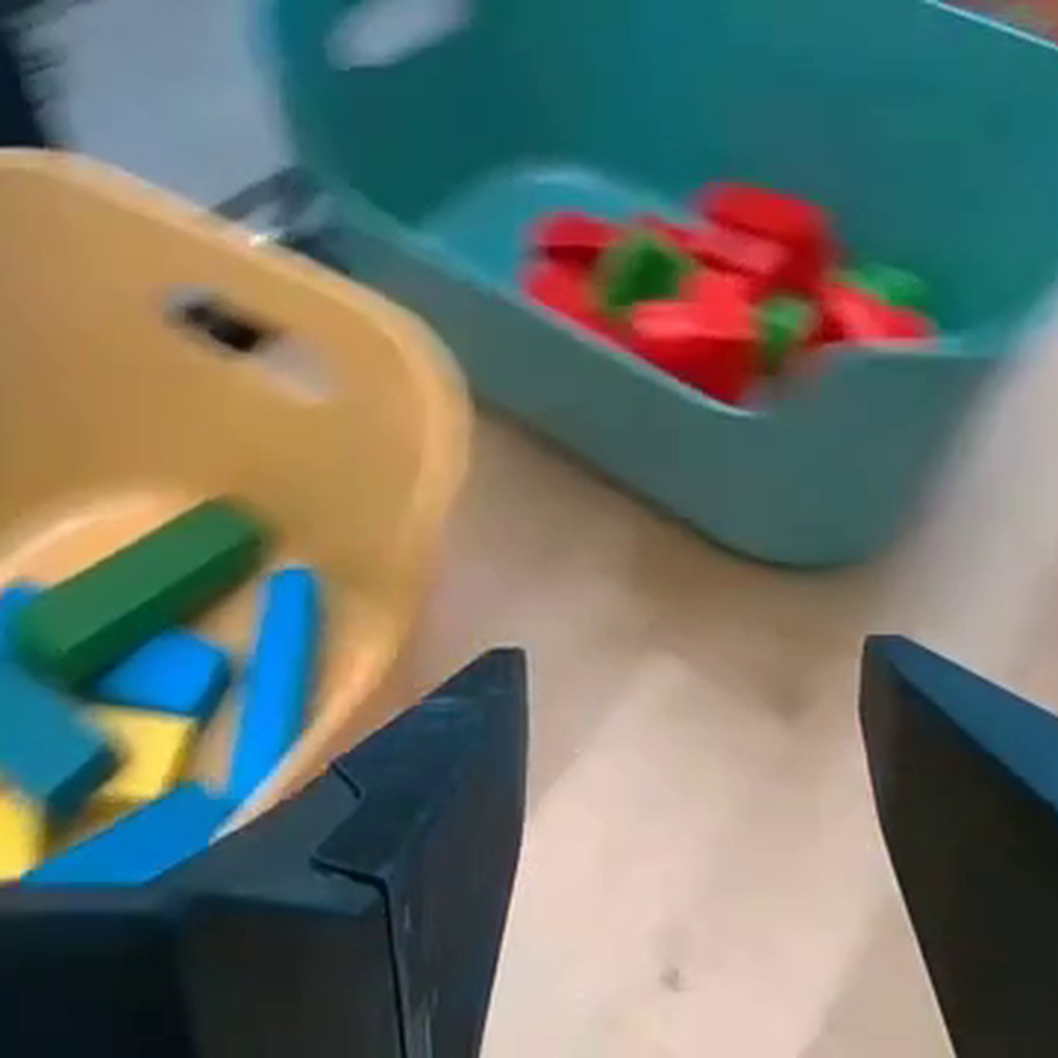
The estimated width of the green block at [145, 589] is 3 cm.
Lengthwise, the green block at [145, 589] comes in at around 7 cm.
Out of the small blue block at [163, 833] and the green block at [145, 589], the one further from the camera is the green block.
